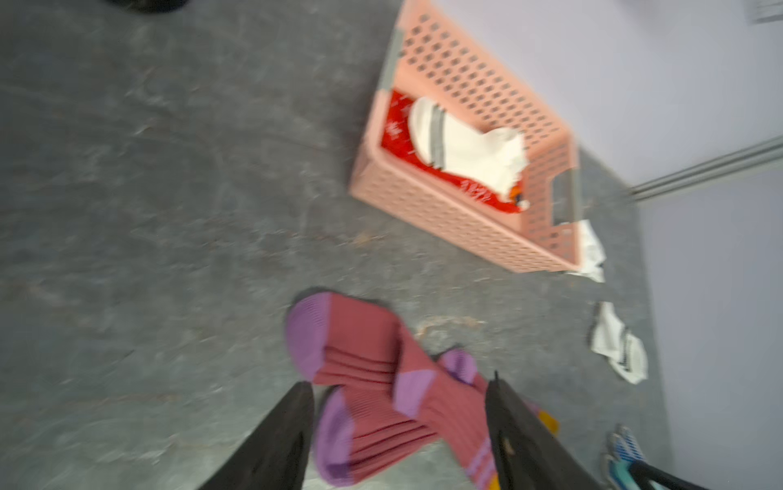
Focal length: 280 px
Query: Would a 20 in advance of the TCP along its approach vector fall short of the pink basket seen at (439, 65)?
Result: no
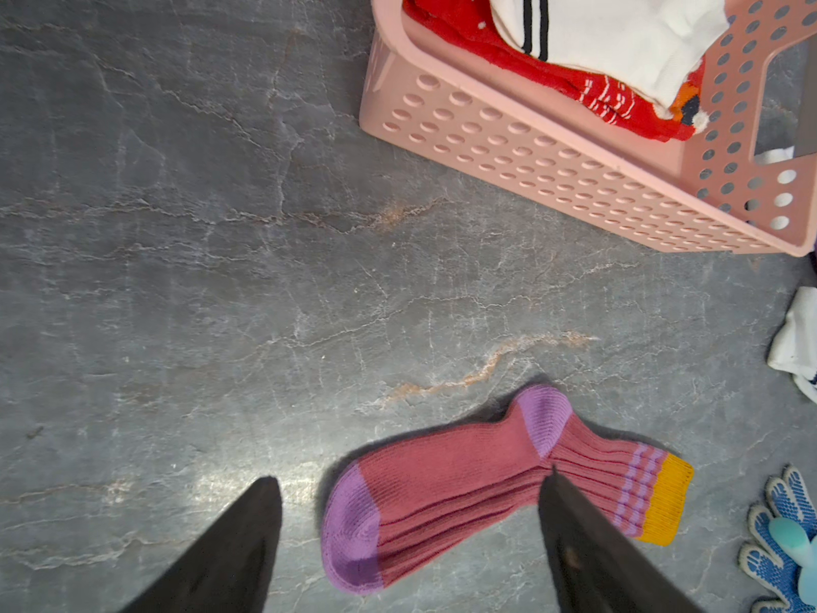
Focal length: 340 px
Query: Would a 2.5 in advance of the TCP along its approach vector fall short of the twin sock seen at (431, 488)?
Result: yes
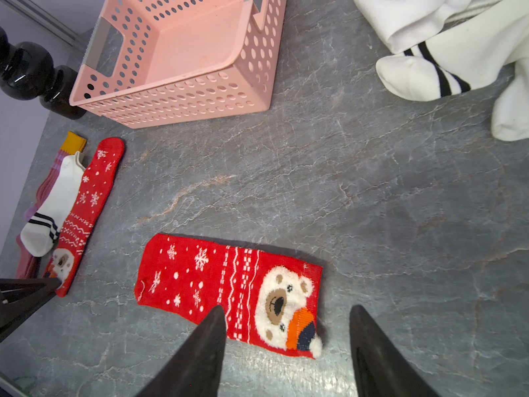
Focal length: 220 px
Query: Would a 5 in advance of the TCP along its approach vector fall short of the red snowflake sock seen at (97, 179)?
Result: yes
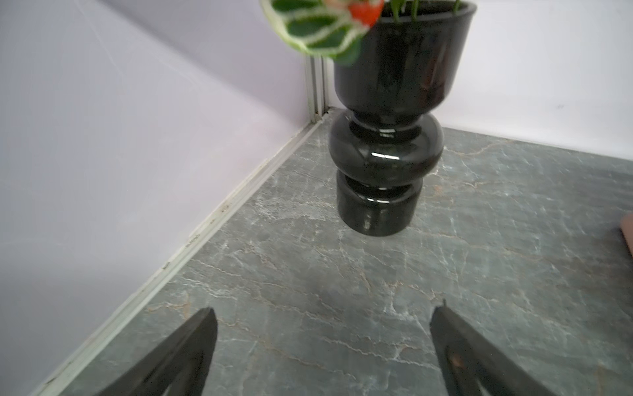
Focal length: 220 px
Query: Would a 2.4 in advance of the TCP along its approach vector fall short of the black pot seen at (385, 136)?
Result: yes
